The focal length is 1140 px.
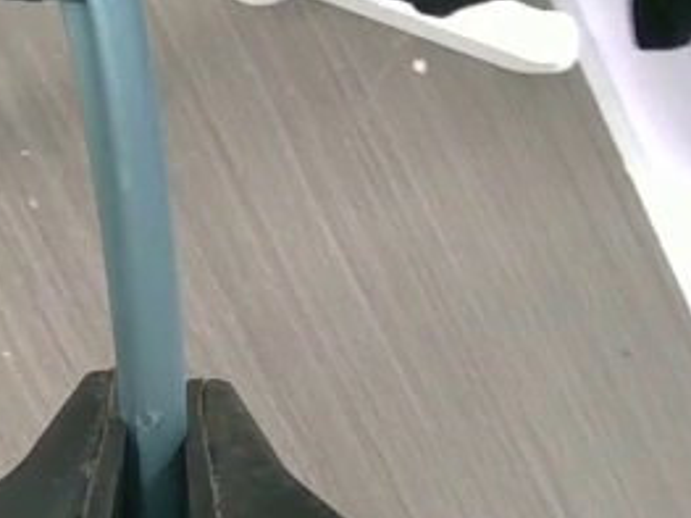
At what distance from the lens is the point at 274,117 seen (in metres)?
0.545

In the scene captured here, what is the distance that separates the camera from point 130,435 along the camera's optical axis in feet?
0.369

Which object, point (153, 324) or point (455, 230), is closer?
point (153, 324)

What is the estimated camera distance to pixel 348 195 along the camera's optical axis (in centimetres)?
56.3

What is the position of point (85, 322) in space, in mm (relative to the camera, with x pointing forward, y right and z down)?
(476, -112, 27)

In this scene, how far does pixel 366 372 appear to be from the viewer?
55.5 cm

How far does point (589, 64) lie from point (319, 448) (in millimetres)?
281

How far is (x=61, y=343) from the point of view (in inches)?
18.47

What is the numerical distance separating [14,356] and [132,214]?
37.4 centimetres

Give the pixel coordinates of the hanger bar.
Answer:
[122,119]

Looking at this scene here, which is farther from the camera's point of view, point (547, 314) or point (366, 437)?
point (547, 314)

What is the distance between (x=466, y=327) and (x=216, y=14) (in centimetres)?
20.1

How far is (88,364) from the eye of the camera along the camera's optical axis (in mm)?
475

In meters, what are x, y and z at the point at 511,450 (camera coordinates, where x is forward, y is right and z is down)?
(0.599, 0.082, 0.098)

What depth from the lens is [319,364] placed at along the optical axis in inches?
21.28

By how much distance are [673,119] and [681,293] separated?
0.099 metres

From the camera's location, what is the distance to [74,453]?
0.355 ft

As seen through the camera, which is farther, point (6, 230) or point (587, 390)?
point (587, 390)
